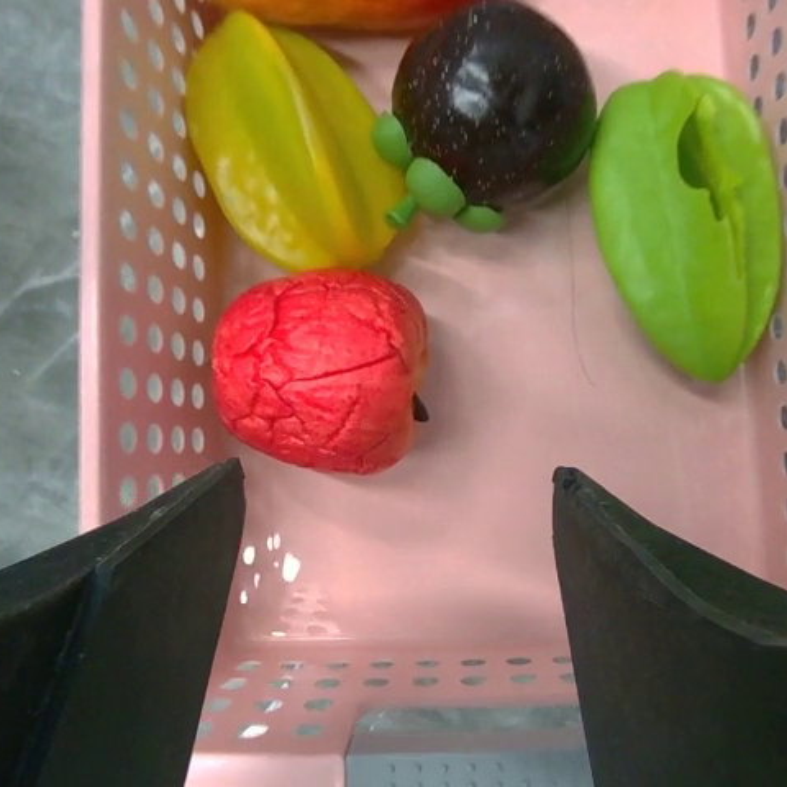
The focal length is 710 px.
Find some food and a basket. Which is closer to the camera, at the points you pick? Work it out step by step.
Food: pixel (482, 135), depth ≈ 21.0 cm
Basket: pixel (395, 607), depth ≈ 25.2 cm
Comparison: 21.0 < 25.2
Closer to the camera: food
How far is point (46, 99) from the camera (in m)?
0.280
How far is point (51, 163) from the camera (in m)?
0.278
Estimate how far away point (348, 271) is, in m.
0.216
